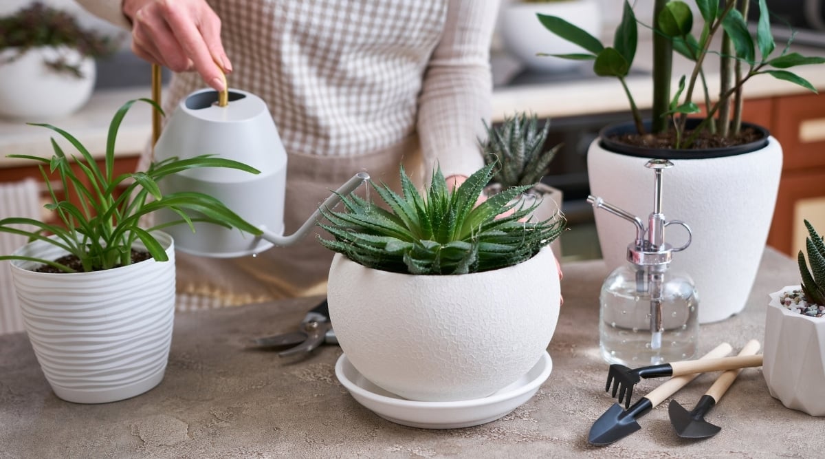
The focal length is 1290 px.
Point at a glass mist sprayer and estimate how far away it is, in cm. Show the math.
Position in the image: (648, 292)
Opposite edges: (645, 364), (648, 161)
Span in the image = √((648 - 645)² + (364 - 161)²) = 203 px
True span ≈ 19.9 cm
Depth = focal length × true span / span in the image = 1290 × 19.9 / 203 = 126.5 cm
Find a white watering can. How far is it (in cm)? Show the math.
Position in the image: (232, 186)
Opposite edges: (192, 92), (268, 248)
Span in the image = √((268 - 192)² + (248 - 92)²) = 174 px
True span ≈ 16.8 cm
Depth = focal length × true span / span in the image = 1290 × 16.8 / 174 = 124.6 cm
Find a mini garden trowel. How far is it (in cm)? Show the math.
Position in the image: (627, 418)
Opposite edges: (590, 442), (729, 346)
Span in the image = √((729 - 590)² + (442 - 346)²) = 169 px
True span ≈ 14.7 cm
Depth = focal length × true span / span in the image = 1290 × 14.7 / 169 = 112.2 cm
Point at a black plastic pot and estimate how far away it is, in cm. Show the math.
Position in the image: (675, 151)
Opposite edges: (601, 141), (766, 144)
Span in the image = √((766 - 601)² + (144 - 141)²) = 165 px
True span ≈ 17.1 cm
Depth = focal length × true span / span in the image = 1290 × 17.1 / 165 = 133.7 cm
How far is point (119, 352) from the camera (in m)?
1.199
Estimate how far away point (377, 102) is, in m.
1.725
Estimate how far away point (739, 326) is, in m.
1.361
